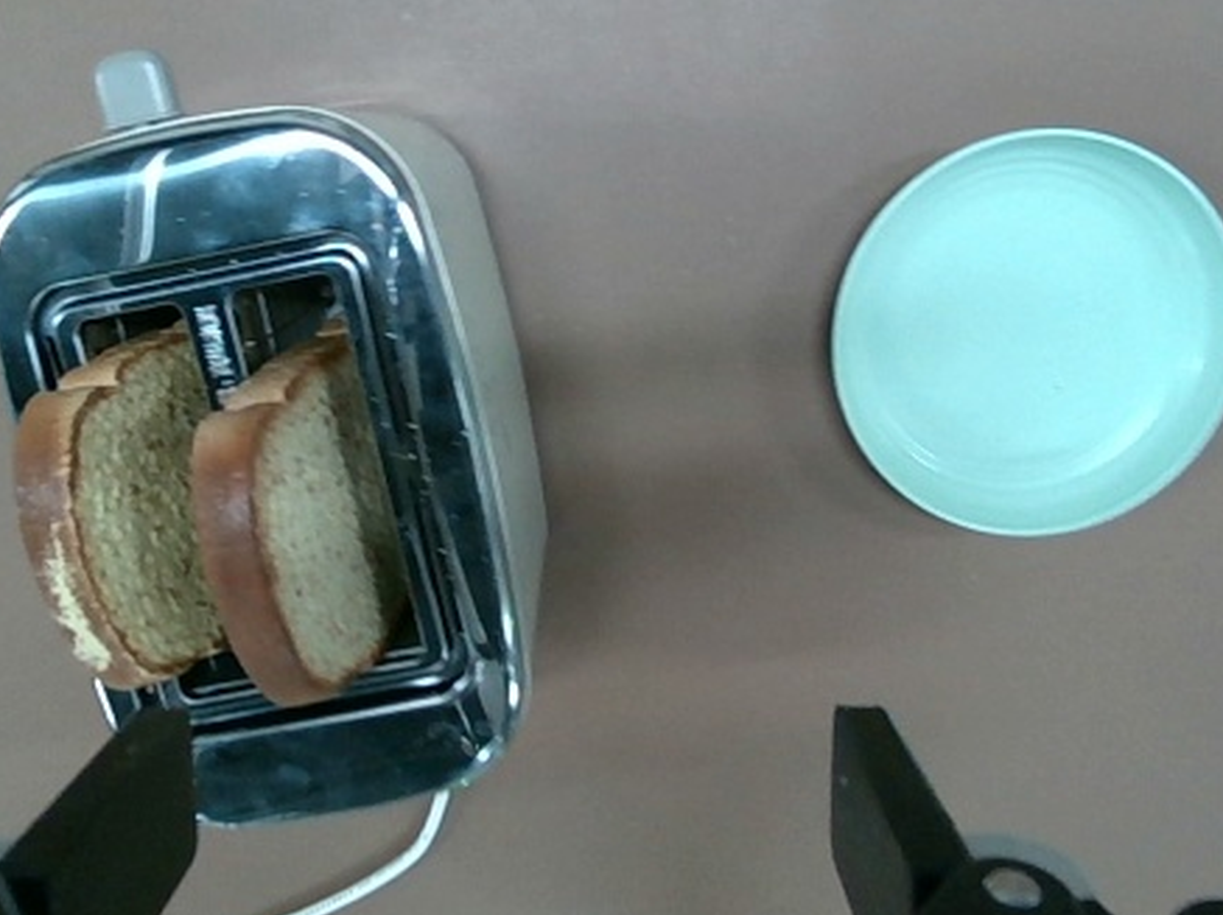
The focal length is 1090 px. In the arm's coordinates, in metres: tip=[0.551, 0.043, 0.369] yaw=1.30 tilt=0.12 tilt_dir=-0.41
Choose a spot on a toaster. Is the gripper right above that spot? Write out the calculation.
Toaster: at (256, 225)
Where the gripper would land: (576, 291)
Gap right in the image: about -0.097 m
Gap up in the image: about 0.056 m
Image right, in the arm's axes = (cos(yaw), sin(yaw)) = (cos(1.30), sin(1.30)) = (0.267, 0.964)
Image up, in the arm's axes = (-sin(yaw), cos(yaw)) = (-0.964, 0.267)
Move = gap right * image right + gap up * image up = -0.097 * (0.267, 0.964) + 0.056 * (-0.964, 0.267) = (-0.080, -0.079) m
Goal = tip + move = (0.551, 0.043) + (-0.080, -0.079) = (0.471, -0.036) m
Length of the move = sqrt((-0.080)^2 + (-0.079)^2) = 0.112 m
Lined up (within 0.02 m)? 0.112 >= 0.02, so no
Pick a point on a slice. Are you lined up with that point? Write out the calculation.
Slice: at (300, 538)
Where the gripper would land: (576, 291)
Gap right in the image: about -0.083 m
Gap up in the image: about -0.039 m
Image right, in the arm's axes = (cos(yaw), sin(yaw)) = (cos(1.30), sin(1.30)) = (0.267, 0.964)
Image up, in the arm's axes = (-sin(yaw), cos(yaw)) = (-0.964, 0.267)
Move = gap right * image right + gap up * image up = -0.083 * (0.267, 0.964) + (-0.039) * (-0.964, 0.267) = (0.015, -0.090) m
Goal = tip + move = (0.551, 0.043) + (0.015, -0.090) = (0.566, -0.047) m
Length of the move = sqrt(0.015^2 + (-0.090)^2) = 0.091 m
Lined up (within 0.02 m)? 0.091 >= 0.02, so no
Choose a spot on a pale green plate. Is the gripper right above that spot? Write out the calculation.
Pale green plate: at (1039, 323)
Where the gripper would land: (576, 291)
Gap right in the image: about 0.227 m
Gap up in the image: about -0.020 m
Image right, in the arm's axes = (cos(yaw), sin(yaw)) = (cos(1.30), sin(1.30)) = (0.267, 0.964)
Image up, in the arm's axes = (-sin(yaw), cos(yaw)) = (-0.964, 0.267)
Move = gap right * image right + gap up * image up = 0.227 * (0.267, 0.964) + (-0.020) * (-0.964, 0.267) = (0.080, 0.213) m
Goal = tip + move = (0.551, 0.043) + (0.080, 0.213) = (0.631, 0.256) m
Length of the move = sqrt(0.080^2 + 0.213^2) = 0.228 m
Lined up (within 0.02 m)? 0.228 >= 0.02, so no
